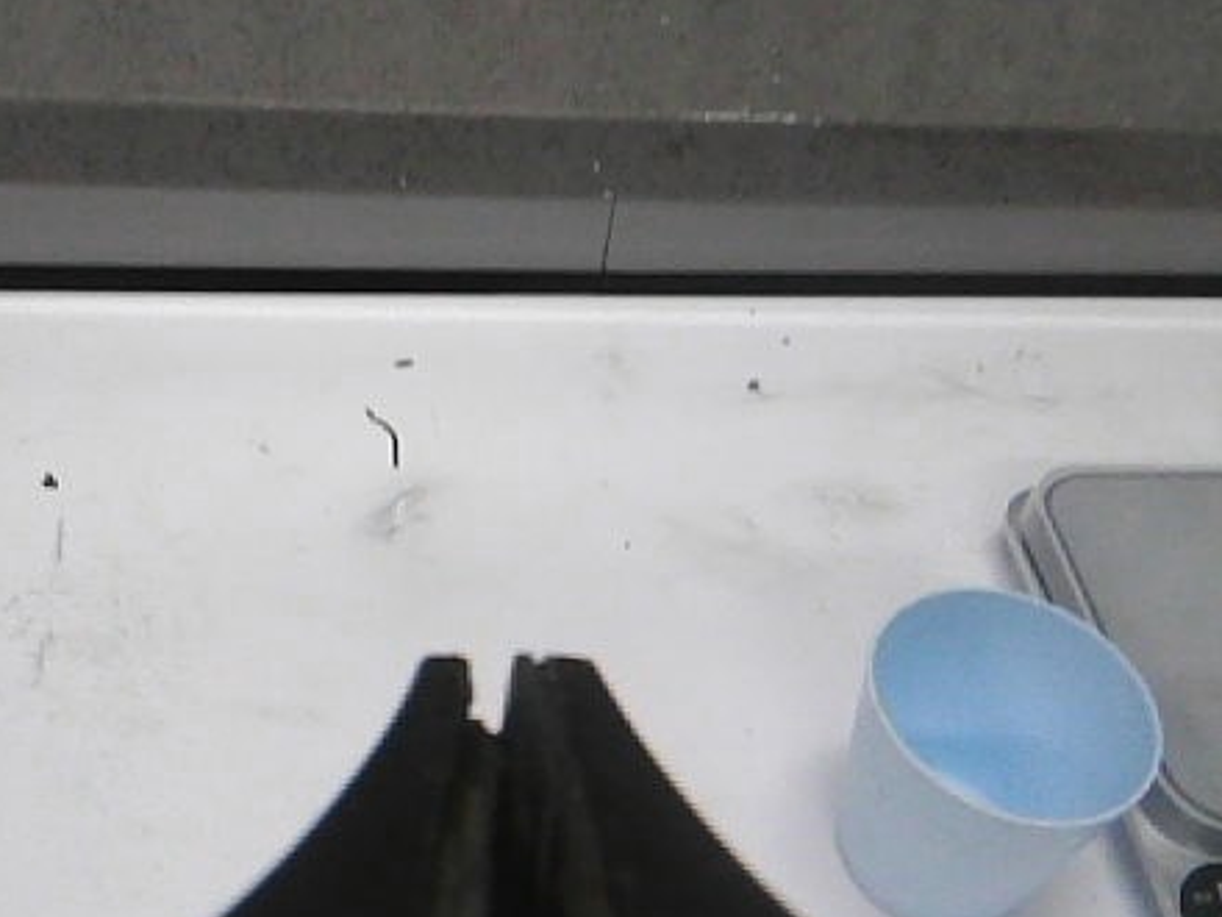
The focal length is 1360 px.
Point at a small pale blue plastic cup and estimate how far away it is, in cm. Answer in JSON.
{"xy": [1003, 729], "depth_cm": 41.9}
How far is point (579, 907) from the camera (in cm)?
8.5
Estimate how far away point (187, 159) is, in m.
0.540
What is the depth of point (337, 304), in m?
0.588
